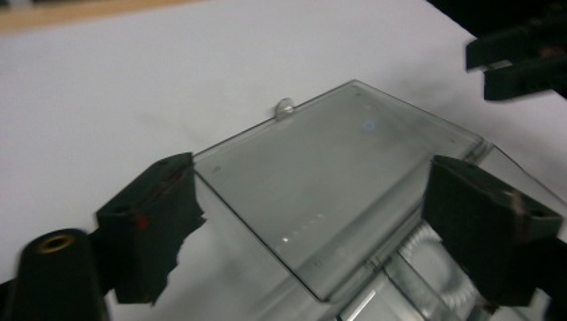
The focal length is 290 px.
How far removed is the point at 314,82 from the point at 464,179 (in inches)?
8.38

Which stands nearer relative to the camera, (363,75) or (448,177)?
(448,177)

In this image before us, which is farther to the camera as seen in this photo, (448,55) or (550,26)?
(448,55)

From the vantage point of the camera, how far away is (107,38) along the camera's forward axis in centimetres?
24.3

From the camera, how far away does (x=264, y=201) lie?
19.3cm

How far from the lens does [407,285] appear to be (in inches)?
7.14

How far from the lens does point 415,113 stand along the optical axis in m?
0.284

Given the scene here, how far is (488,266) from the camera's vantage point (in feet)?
0.229

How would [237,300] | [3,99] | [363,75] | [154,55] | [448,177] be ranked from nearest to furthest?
[448,177] → [237,300] → [3,99] → [154,55] → [363,75]

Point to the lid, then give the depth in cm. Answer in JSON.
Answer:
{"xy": [334, 181], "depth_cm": 21.6}

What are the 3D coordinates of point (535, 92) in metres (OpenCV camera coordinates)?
(0.156, -0.042, 0.179)

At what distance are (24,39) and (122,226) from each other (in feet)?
0.828

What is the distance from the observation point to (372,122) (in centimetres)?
26.2

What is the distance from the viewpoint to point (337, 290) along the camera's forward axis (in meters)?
0.171

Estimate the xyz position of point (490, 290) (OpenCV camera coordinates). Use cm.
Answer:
(5.0, 3.1, 6.9)

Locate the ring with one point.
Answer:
[441, 281]

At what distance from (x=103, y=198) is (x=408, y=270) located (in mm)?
194

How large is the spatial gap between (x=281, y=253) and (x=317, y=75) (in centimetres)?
17.7

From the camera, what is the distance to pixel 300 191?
8.02 inches
